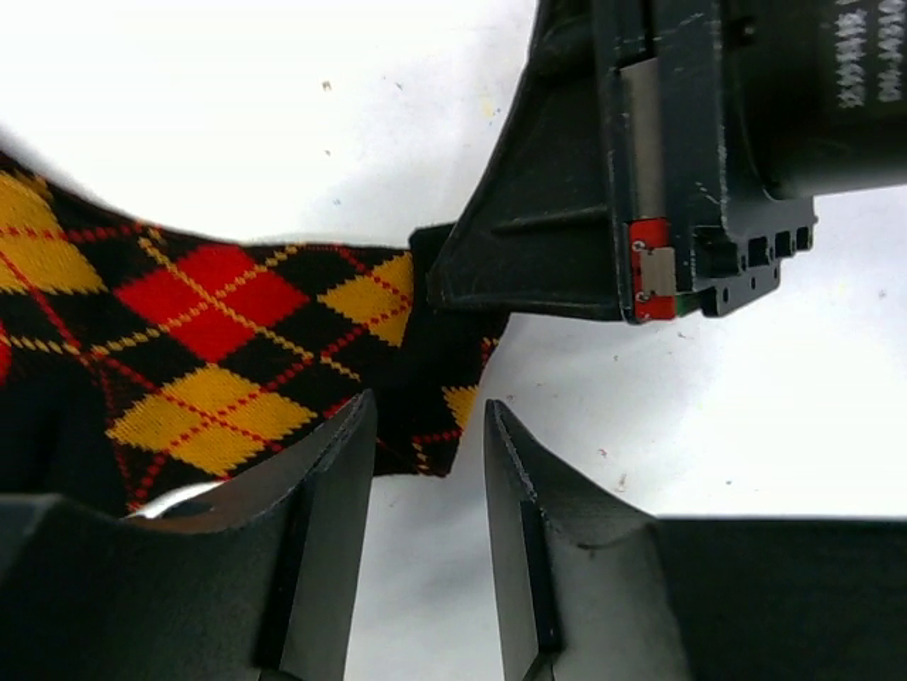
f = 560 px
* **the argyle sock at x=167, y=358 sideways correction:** Left 3.3 in
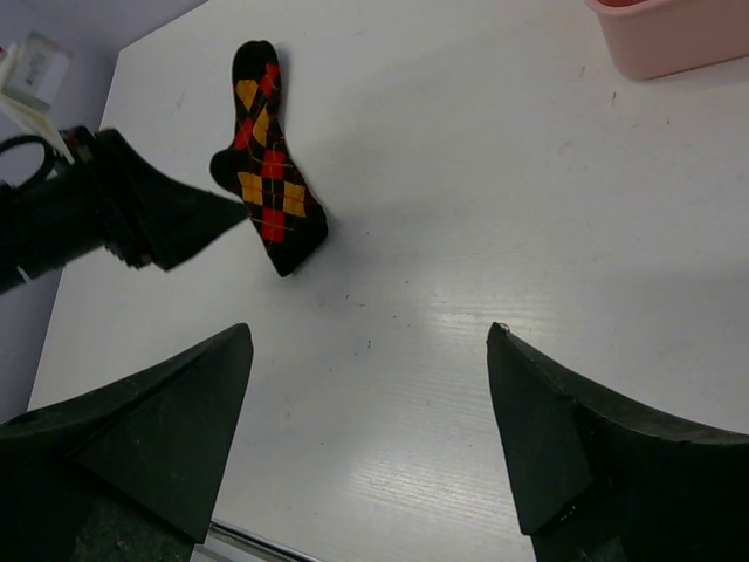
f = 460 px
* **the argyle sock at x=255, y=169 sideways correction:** Left 5.7 in
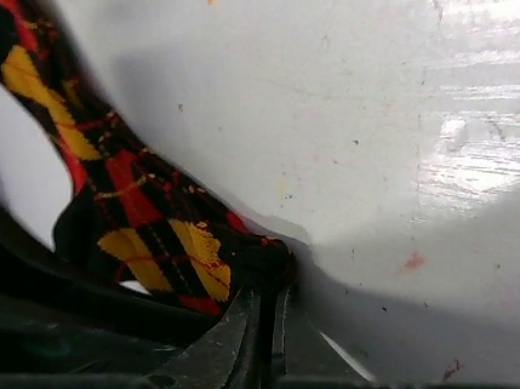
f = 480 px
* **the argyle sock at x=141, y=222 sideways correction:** Left 2.3 in
